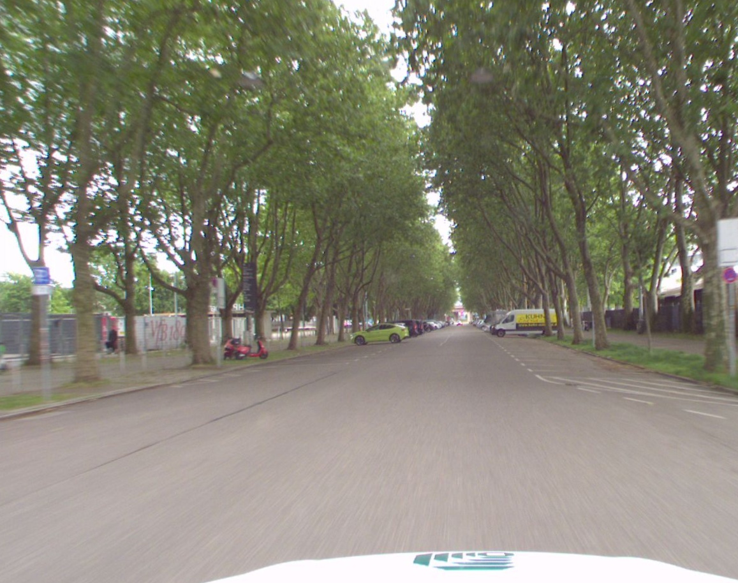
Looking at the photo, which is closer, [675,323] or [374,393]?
[374,393]

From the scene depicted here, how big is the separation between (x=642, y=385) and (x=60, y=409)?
1387cm

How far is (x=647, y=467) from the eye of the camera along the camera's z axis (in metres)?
6.03

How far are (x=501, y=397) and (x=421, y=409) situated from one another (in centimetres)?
221

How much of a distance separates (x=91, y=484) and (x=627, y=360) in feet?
71.4

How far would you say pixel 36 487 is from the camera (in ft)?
22.1

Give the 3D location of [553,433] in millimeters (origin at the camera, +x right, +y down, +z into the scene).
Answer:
(2543, 1906, 8059)

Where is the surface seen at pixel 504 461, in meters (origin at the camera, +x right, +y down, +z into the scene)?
(1.52, 1.84, 6.58)

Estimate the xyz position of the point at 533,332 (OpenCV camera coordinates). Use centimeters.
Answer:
(1576, 382, 5643)

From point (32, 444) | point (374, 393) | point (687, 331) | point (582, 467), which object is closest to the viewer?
point (582, 467)

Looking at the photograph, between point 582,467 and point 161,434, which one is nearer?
point 582,467

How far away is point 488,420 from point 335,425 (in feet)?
7.78

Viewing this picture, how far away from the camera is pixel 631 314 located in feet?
168

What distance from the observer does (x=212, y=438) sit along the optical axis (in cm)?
908

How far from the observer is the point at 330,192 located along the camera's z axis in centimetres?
3775

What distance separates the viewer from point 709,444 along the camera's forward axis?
708cm

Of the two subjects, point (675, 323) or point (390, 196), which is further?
point (675, 323)

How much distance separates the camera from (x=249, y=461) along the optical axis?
728cm

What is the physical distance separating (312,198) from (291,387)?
18.0 m

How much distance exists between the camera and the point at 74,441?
978 cm

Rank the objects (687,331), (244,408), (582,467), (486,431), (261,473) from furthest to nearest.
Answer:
1. (687,331)
2. (244,408)
3. (486,431)
4. (261,473)
5. (582,467)

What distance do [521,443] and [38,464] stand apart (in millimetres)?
5872

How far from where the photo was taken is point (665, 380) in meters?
16.4
